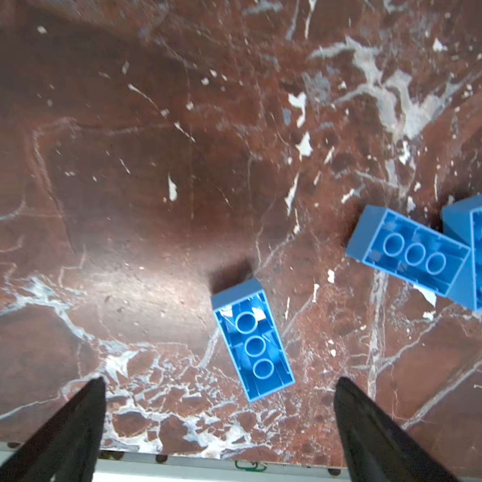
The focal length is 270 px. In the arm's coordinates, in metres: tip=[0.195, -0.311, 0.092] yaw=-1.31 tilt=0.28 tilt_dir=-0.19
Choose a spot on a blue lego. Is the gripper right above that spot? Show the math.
Blue lego: pixel (239, 305)
Where the gripper would land: (199, 294)
Offset right in the picture ≈ 0.023 m
Offset up in the picture ≈ 0.000 m
Picture right, in the arm's axes = (cos(yaw), sin(yaw)) = (cos(-1.31), sin(-1.31)) = (0.258, -0.966)
Picture up, in the arm's axes = (-sin(yaw), cos(yaw)) = (0.966, 0.258)
Move = offset right × picture right + offset up × picture up = 0.023 × (0.258, -0.966) + 0.000 × (0.966, 0.258) = (0.006, -0.022) m
Goal = tip + move = (0.195, -0.311) + (0.006, -0.022) = (0.201, -0.333) m
Length of the move = √(0.006² + (-0.022)²) = 0.023 m
Lined up (within 0.02 m)? 0.023 ≥ 0.02, so no
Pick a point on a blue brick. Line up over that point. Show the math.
Blue brick: pixel (392, 243)
Where the gripper would land: (199, 294)
Offset right in the picture ≈ 0.116 m
Offset up in the picture ≈ 0.033 m
Picture right, in the arm's axes = (cos(yaw), sin(yaw)) = (cos(-1.31), sin(-1.31)) = (0.258, -0.966)
Picture up, in the arm's axes = (-sin(yaw), cos(yaw)) = (0.966, 0.258)
Move = offset right × picture right + offset up × picture up = 0.116 × (0.258, -0.966) + 0.033 × (0.966, 0.258) = (0.062, -0.104) m
Goal = tip + move = (0.195, -0.311) + (0.062, -0.104) = (0.257, -0.415) m
Length of the move = √(0.062² + (-0.104)²) = 0.121 m
Lined up already (within 0.02 m)? 0.121 ≥ 0.02, so no
